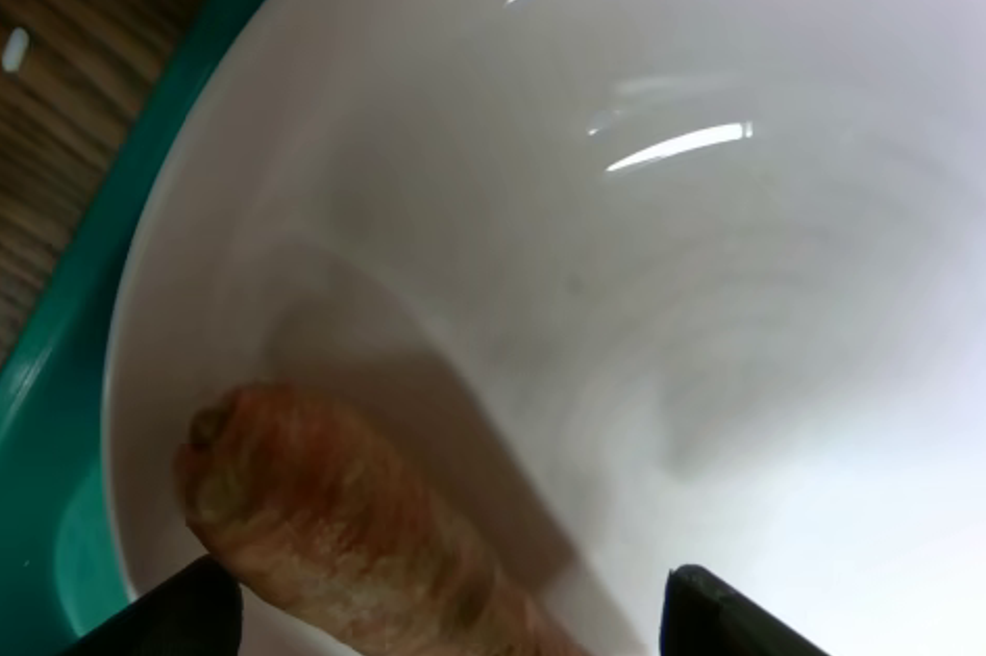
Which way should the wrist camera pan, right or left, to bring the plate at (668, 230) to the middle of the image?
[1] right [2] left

[1] right

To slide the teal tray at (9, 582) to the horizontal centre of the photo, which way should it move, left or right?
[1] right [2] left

[1] right

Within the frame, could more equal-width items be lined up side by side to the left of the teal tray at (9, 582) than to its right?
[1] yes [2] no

[2] no

